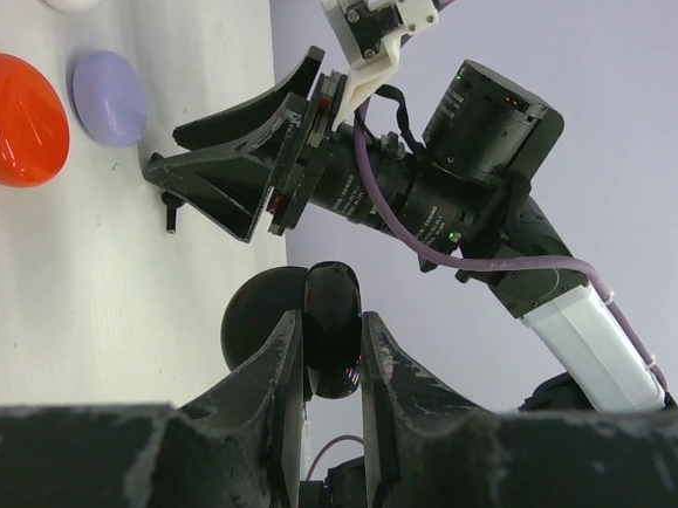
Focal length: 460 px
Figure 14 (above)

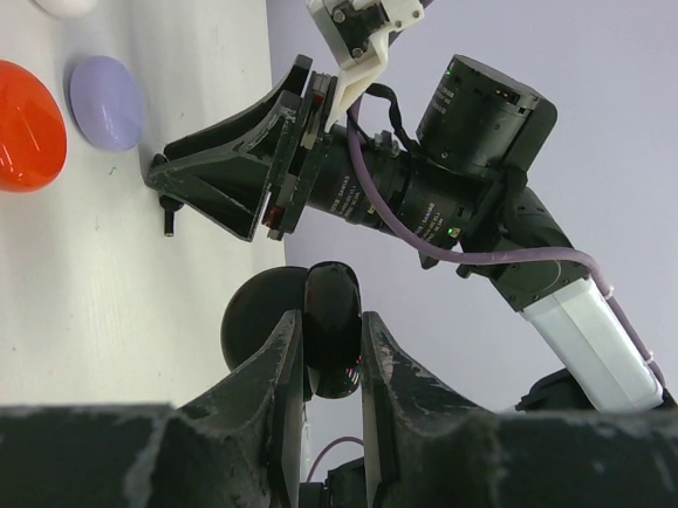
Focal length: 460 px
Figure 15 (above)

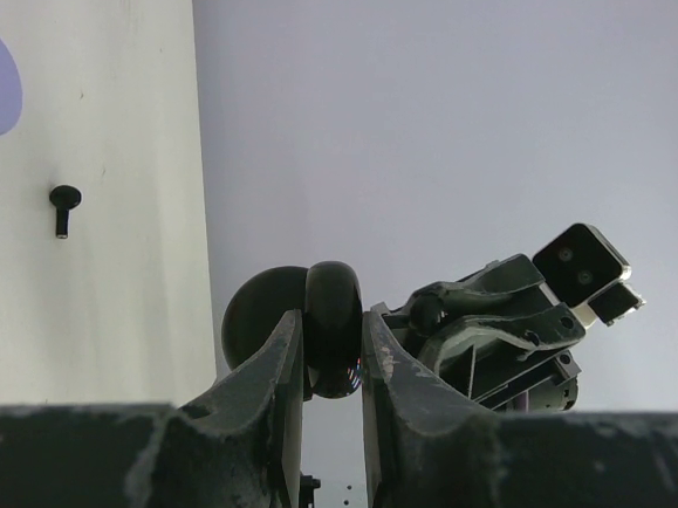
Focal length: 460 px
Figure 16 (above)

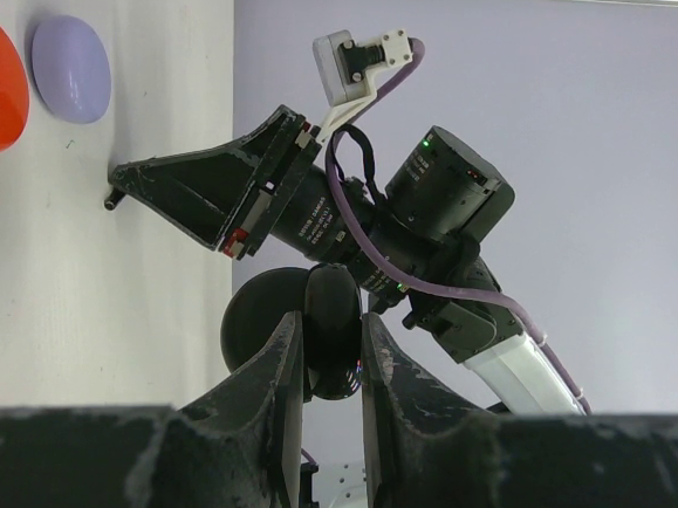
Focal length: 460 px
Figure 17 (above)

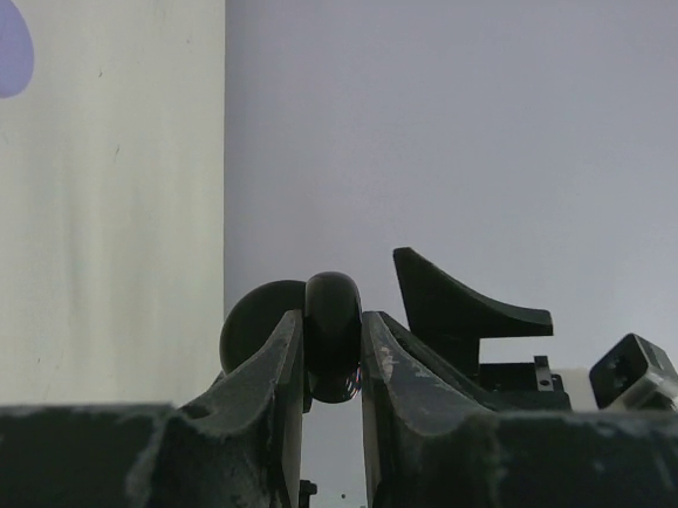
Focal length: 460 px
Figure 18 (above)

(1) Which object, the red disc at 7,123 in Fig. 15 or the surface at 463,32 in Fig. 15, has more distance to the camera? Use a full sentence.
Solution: In terms of distance to the camera, between the red disc at 7,123 in Fig. 15 and the surface at 463,32 in Fig. 15 the larger belongs to the surface at 463,32 in Fig. 15.
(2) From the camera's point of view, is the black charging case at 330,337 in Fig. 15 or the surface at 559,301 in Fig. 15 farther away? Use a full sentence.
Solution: Measured from the camera, the farther of the surface at 559,301 in Fig. 15 and the black charging case at 330,337 in Fig. 15 is the surface at 559,301 in Fig. 15.
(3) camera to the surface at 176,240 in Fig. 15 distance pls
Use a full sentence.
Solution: The range from the camera to the surface at 176,240 in Fig. 15 is 0.348 m.
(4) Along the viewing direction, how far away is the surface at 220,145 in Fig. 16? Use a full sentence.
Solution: The surface at 220,145 in Fig. 16 has a depth from the camera of 0.765 m.
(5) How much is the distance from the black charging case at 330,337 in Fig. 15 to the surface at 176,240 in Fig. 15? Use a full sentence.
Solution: The direct distance between the black charging case at 330,337 in Fig. 15 and the surface at 176,240 in Fig. 15 works out to 0.245 m.
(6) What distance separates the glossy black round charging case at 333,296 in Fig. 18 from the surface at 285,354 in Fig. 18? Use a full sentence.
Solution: distance from the glossy black round charging case at 333,296 in Fig. 18 to the surface at 285,354 in Fig. 18 is roughly 0.046 m
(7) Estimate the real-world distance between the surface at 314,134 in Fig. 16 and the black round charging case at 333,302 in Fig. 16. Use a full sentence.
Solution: The vector from the surface at 314,134 in Fig. 16 to the black round charging case at 333,302 in Fig. 16 has a length of 0.670 m.
